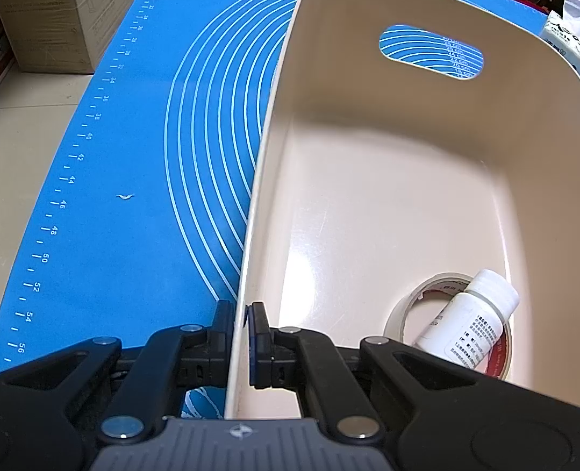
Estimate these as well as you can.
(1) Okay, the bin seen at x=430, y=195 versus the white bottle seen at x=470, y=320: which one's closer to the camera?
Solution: white bottle
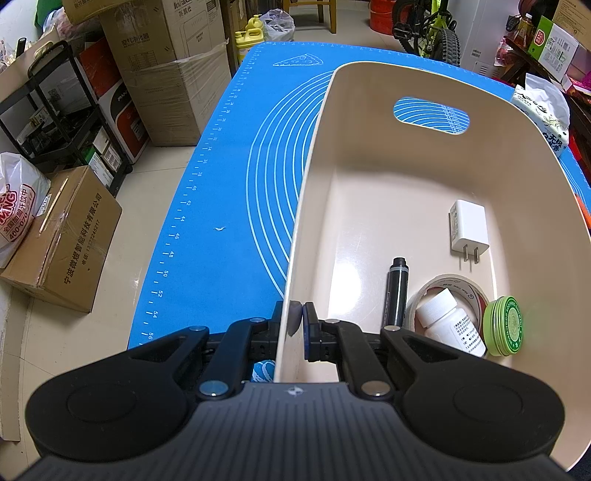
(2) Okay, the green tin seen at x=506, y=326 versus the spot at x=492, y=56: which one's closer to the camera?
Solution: green tin seen at x=506, y=326
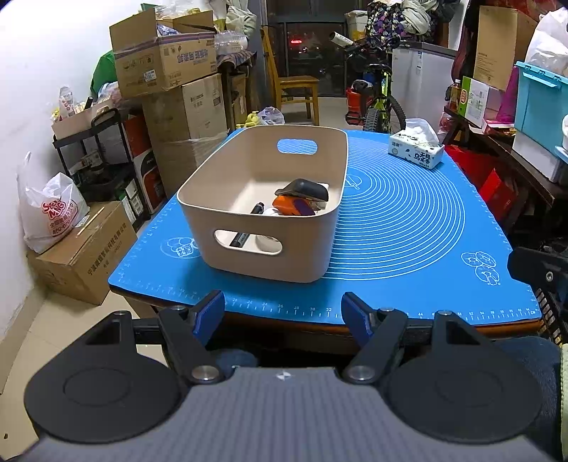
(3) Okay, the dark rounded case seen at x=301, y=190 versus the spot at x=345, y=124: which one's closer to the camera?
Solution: dark rounded case seen at x=301, y=190
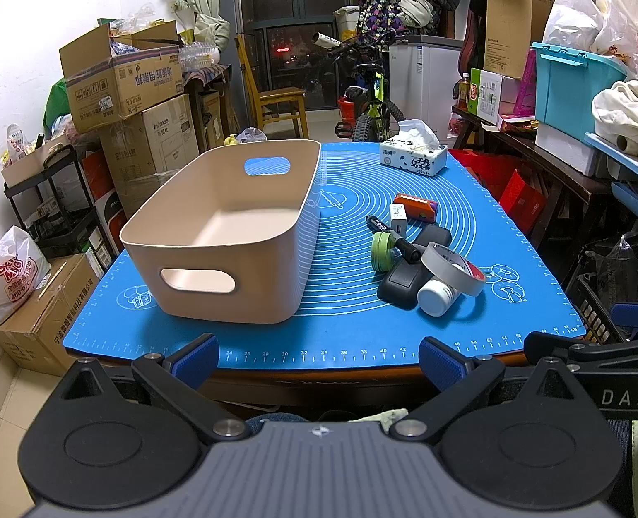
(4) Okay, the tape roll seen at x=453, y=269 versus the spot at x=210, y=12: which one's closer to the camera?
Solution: tape roll seen at x=453, y=269
